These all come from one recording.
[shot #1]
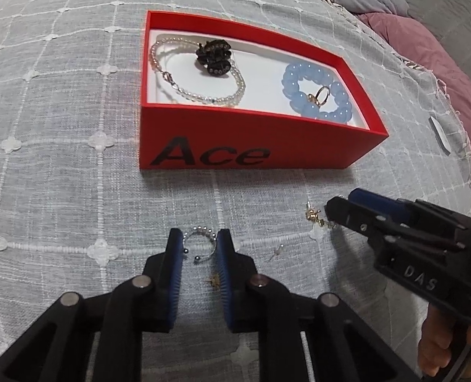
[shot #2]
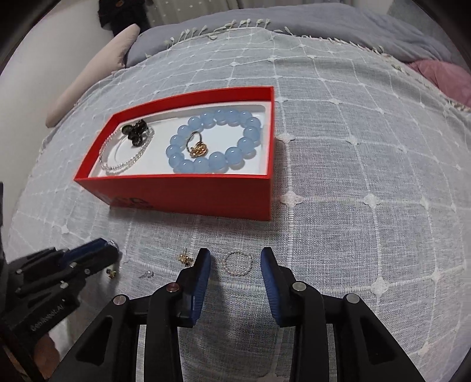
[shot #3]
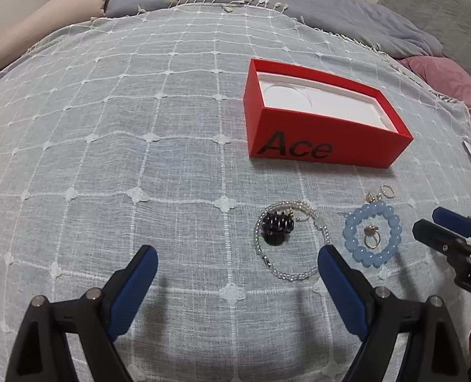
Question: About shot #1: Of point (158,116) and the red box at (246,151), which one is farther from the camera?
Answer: the red box at (246,151)

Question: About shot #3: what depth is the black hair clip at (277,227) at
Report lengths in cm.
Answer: about 15.6cm

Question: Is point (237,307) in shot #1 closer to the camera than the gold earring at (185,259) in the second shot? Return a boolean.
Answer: true

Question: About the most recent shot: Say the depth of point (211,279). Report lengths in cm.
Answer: about 13.9cm

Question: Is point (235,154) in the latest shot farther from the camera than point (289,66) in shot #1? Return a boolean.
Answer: true

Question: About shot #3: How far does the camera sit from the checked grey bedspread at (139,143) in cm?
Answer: about 19.4cm

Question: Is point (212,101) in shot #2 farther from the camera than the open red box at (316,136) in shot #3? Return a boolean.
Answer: false

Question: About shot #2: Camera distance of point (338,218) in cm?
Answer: about 12.1cm

